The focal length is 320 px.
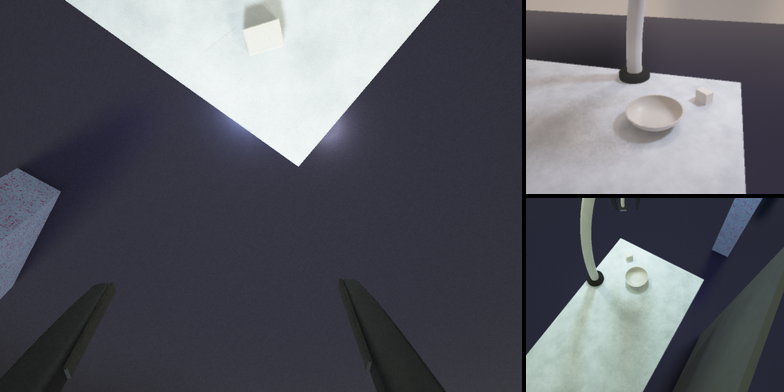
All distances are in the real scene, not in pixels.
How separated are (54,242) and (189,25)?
1.549 m

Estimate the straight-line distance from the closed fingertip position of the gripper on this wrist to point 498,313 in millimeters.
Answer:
2195

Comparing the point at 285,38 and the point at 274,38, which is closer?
the point at 274,38

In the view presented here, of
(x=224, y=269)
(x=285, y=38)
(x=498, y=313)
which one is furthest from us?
(x=498, y=313)

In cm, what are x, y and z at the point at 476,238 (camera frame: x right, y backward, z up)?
(103.1, -154.0, -20.5)

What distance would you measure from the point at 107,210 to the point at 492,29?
166.8 centimetres

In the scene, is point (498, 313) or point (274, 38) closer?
point (274, 38)

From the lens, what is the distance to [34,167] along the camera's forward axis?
53.06 inches

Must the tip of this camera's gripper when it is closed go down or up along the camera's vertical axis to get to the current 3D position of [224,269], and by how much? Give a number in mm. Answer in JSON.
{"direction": "down", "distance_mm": 335}

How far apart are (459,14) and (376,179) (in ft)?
2.122

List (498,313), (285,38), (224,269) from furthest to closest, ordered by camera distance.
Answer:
(498,313)
(224,269)
(285,38)

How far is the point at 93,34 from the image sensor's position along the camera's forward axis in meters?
1.124

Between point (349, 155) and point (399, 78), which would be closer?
point (399, 78)

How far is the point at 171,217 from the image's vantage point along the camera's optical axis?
4.809ft

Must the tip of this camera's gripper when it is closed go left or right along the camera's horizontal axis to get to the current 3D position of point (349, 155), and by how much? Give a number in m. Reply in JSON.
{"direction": "right", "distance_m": 0.377}

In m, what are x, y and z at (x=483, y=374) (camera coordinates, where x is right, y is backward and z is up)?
(1.398, -2.019, -1.122)

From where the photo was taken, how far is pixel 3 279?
139.7 cm

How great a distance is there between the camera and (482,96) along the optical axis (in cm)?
123.6

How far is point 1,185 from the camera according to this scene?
4.039ft

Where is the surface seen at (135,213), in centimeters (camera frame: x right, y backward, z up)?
(-56.9, -145.6, -7.9)

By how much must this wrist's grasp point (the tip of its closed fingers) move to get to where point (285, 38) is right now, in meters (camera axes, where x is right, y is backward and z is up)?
(0.038, -0.205, 0.196)

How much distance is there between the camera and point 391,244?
1550 mm

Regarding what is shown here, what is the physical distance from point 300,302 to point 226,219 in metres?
0.628

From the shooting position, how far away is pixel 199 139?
1302 millimetres

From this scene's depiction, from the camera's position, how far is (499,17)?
1115 mm

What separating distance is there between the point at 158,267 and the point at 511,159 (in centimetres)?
166.7

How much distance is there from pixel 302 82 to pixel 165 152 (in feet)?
3.510
